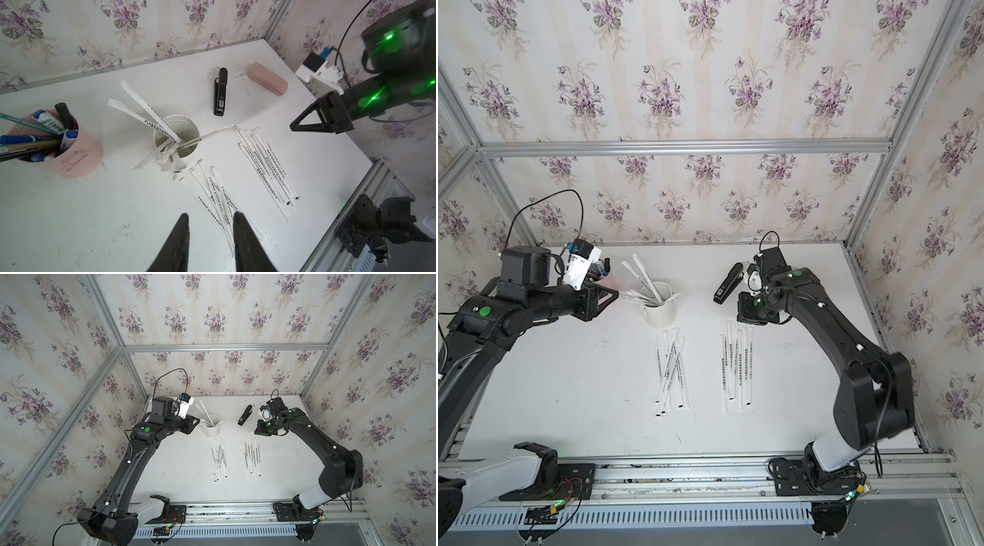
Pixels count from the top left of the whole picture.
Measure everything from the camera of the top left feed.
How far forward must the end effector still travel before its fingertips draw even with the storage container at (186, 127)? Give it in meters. 0.263
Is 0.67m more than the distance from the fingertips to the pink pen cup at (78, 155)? Yes.
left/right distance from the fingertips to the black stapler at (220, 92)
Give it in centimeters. right: 1.7
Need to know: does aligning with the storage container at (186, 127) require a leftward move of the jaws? Yes.
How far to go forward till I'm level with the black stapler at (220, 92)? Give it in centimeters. 43.0
